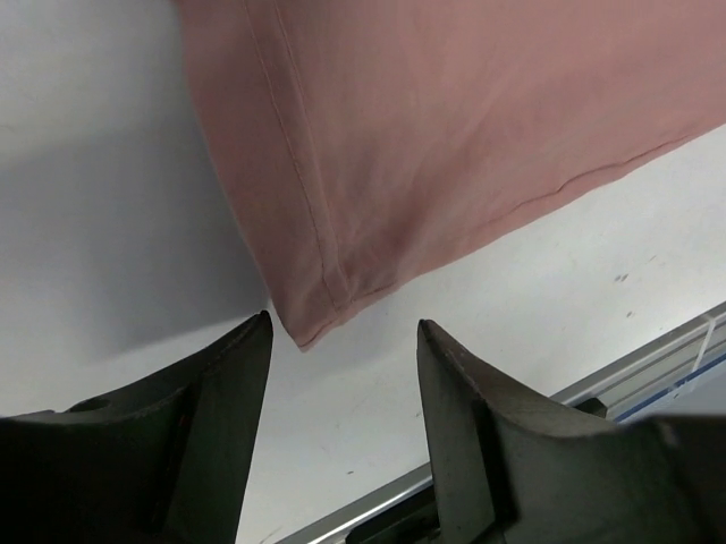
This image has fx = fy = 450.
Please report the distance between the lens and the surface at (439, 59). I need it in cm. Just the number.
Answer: 13.4
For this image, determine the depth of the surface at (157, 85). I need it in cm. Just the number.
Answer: 10.9
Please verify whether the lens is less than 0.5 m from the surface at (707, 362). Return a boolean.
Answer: True
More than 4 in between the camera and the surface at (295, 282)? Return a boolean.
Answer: True
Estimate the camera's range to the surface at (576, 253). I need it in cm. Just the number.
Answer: 21.7
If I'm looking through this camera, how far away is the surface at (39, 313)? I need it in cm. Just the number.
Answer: 12.9
